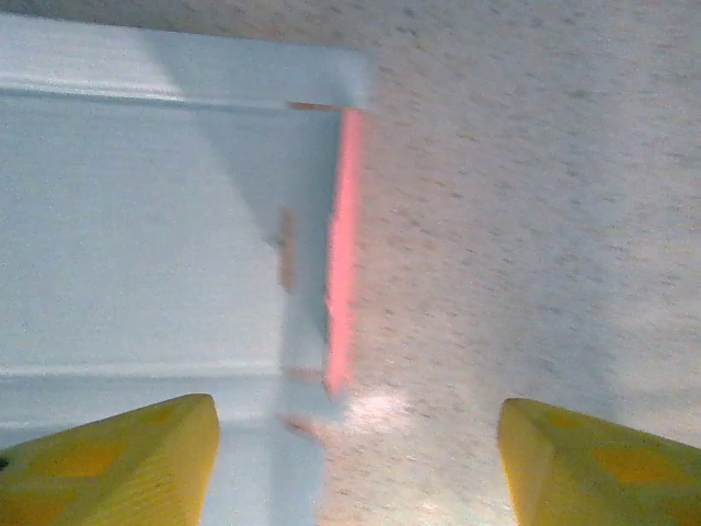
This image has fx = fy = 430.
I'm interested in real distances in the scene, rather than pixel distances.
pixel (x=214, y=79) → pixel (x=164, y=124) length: 1.2 in.
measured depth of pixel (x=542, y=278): 10.2 in.
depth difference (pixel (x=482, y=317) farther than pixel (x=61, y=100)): 2.7 in.
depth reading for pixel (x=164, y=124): 7.8 in.
